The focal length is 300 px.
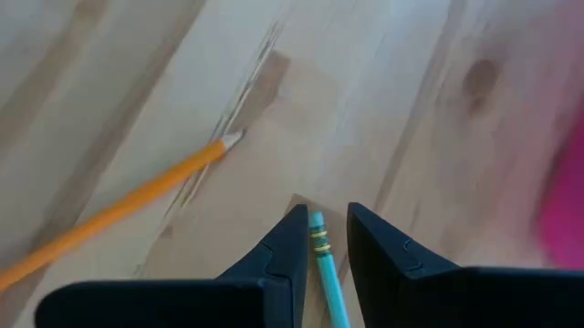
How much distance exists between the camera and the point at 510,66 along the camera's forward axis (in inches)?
6.50

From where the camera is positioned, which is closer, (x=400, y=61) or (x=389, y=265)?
(x=389, y=265)

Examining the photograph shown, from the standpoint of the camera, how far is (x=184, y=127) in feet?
0.486

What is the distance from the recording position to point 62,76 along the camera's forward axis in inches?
5.80

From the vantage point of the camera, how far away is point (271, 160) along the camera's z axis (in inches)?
5.86

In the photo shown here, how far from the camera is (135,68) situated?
0.150m

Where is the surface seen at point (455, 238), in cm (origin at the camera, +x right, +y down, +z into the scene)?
(8.1, 3.7, 15.0)

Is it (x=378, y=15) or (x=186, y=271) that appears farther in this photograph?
(x=378, y=15)

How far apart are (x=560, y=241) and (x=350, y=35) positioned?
0.155 m

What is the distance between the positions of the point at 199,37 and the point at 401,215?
14.0cm

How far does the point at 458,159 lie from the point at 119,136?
0.572 feet

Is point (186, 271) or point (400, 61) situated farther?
point (400, 61)

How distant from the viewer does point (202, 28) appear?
0.156 m

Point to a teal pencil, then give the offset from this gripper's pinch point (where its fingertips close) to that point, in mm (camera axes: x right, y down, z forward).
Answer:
(326, 272), offset (3, 32, 31)

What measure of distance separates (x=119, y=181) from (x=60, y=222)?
0.107 ft

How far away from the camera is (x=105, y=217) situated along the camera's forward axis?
13.5 centimetres

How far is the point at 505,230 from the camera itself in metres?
0.152

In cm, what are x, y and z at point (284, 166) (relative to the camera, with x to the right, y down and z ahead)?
(-0.6, 0.0, 14.9)
